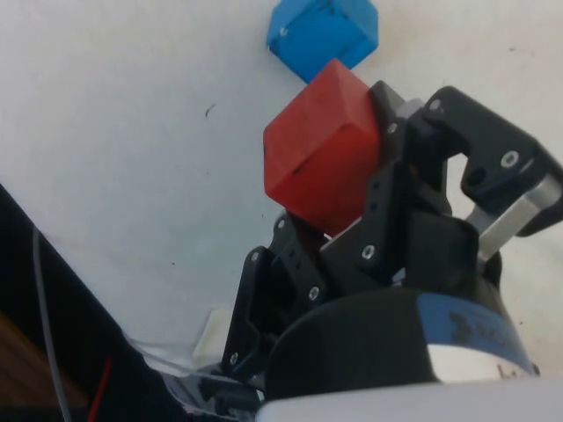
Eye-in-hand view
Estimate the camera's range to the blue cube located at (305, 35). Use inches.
I'd say 12.6 inches.
